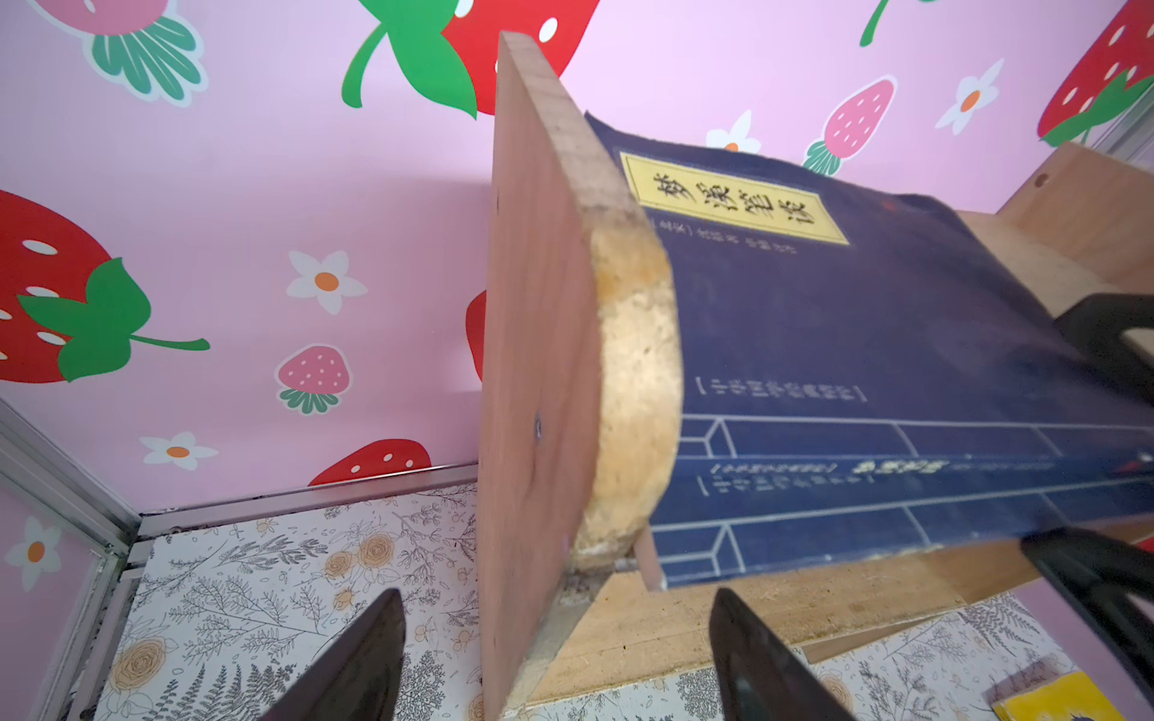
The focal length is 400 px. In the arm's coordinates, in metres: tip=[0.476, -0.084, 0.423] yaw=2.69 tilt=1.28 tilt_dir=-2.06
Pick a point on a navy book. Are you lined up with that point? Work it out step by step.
Navy book: pixel (891, 394)
Going straight down, the gripper lands at: (556, 612)
Gap right in the image ~ 0.085 m
Gap up in the image ~ 0.041 m
Image right, in the arm's axes = (cos(yaw), sin(yaw)) = (cos(2.69), sin(2.69)) = (-0.900, 0.436)
Image up, in the arm's axes = (-sin(yaw), cos(yaw)) = (-0.436, -0.900)
Move = gap right * image right + gap up * image up = 0.085 * (-0.900, 0.436) + 0.041 * (-0.436, -0.900) = (-0.094, 0.000) m
Goal = tip + move = (0.476, -0.084) + (-0.094, 0.000) = (0.382, -0.084) m
Distance to move = sqrt((-0.094)**2 + 0.000**2) = 0.094 m
Lined up (within 0.02 m)? 0.094 >= 0.02, so no
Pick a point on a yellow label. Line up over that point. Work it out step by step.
Yellow label: pixel (711, 196)
Going straight down, the gripper lands at: (556, 612)
Gap right in the image ~ 0.052 m
Gap up in the image ~ 0.120 m
Image right, in the arm's axes = (cos(yaw), sin(yaw)) = (cos(2.69), sin(2.69)) = (-0.900, 0.436)
Image up, in the arm's axes = (-sin(yaw), cos(yaw)) = (-0.436, -0.900)
Move = gap right * image right + gap up * image up = 0.052 * (-0.900, 0.436) + 0.120 * (-0.436, -0.900) = (-0.099, -0.085) m
Goal = tip + move = (0.476, -0.084) + (-0.099, -0.085) = (0.377, -0.169) m
Distance to move = sqrt((-0.099)**2 + (-0.085)**2) = 0.130 m
Already lined up (within 0.02 m)? 0.130 >= 0.02, so no
